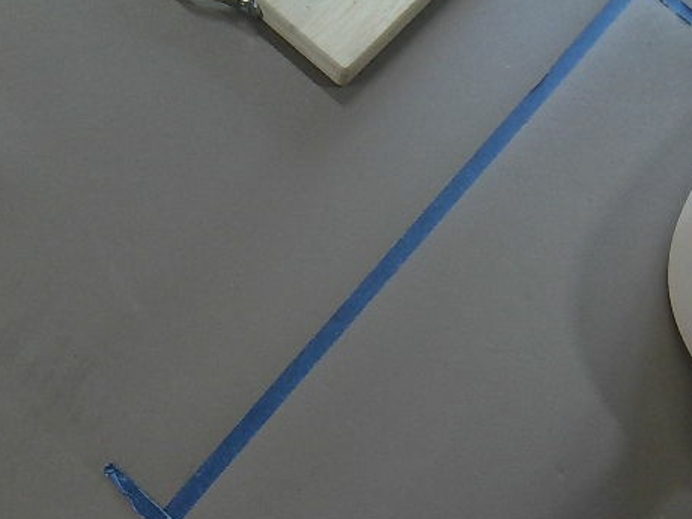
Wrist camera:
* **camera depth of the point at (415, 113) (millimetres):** 381
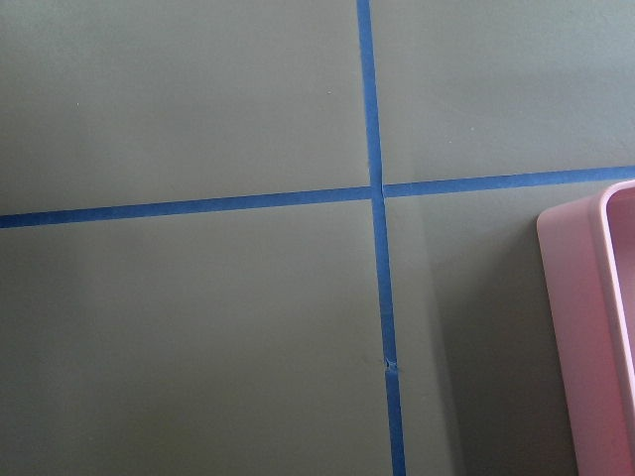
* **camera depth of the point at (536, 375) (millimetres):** 351
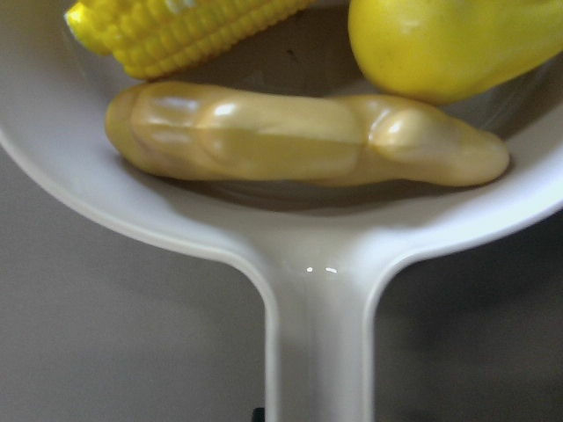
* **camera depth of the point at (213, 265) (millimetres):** 180
